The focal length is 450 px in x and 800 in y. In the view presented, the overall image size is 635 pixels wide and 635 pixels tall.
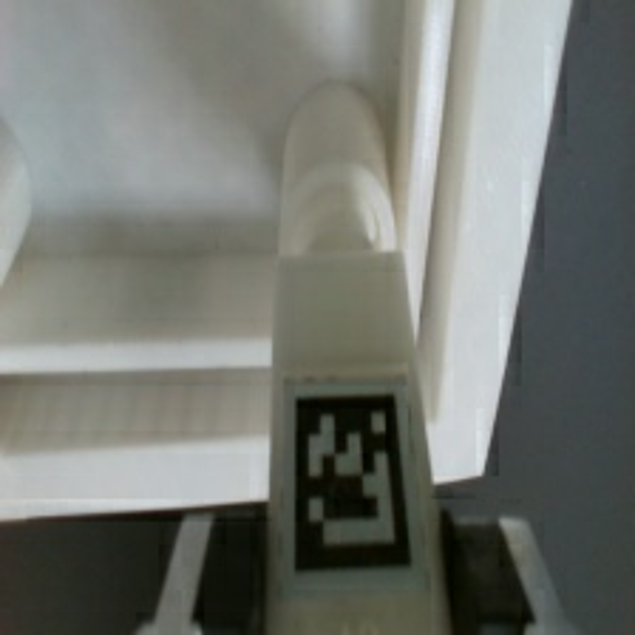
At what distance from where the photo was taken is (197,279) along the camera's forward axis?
0.151 m

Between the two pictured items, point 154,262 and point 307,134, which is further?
point 154,262

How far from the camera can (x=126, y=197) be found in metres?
0.149

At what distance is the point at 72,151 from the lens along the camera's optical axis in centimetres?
14.3

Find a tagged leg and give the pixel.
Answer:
(347, 341)

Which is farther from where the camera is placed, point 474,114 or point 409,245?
point 409,245

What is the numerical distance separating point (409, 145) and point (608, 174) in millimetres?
80

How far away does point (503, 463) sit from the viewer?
213 mm

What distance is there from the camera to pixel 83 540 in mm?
225

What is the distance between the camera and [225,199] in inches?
5.91

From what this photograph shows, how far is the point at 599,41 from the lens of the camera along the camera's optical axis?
0.452 ft

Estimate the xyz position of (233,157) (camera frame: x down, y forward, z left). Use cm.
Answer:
(-2.8, 14.5, 2.9)

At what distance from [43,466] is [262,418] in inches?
2.94

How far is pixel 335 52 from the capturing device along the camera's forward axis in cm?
13.4

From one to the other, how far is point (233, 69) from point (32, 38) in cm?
5.8

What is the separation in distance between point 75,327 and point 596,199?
17.7 centimetres

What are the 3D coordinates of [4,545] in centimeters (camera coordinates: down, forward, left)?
(6.6, 22.5, 16.0)

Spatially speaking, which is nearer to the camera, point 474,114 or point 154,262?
point 474,114
